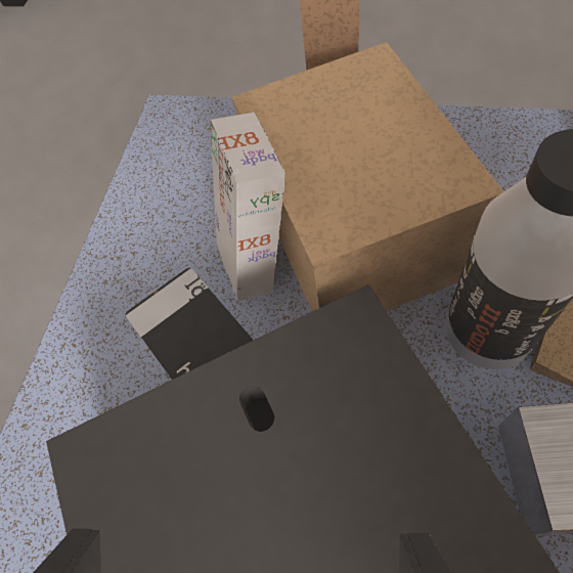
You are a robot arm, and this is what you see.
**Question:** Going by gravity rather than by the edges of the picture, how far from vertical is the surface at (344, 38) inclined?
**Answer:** Around 0°

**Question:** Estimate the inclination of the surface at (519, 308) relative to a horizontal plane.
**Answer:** Around 90°

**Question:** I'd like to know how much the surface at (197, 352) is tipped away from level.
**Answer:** Around 0°

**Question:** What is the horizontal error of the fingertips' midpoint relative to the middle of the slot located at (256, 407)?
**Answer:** Around 63 millimetres

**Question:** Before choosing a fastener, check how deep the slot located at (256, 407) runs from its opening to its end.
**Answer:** Around 21 millimetres

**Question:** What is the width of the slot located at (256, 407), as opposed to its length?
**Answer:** Around 12 millimetres

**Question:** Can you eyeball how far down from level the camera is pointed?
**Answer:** Around 60°

